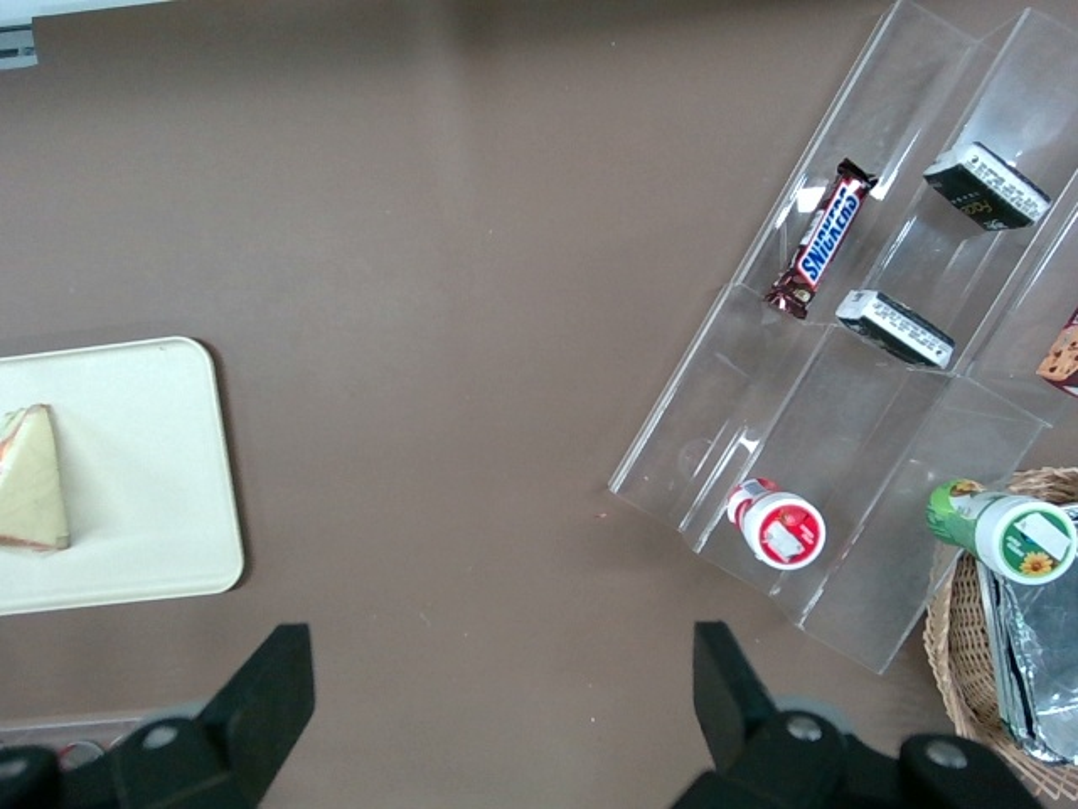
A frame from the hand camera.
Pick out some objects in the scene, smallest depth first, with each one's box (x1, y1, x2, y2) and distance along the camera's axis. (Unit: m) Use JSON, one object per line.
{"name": "white red bottle", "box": [726, 479, 825, 571], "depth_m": 0.440}
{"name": "chocolate bar", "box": [835, 290, 955, 369], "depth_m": 0.479}
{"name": "chocolate bar", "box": [765, 158, 878, 319], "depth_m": 0.524}

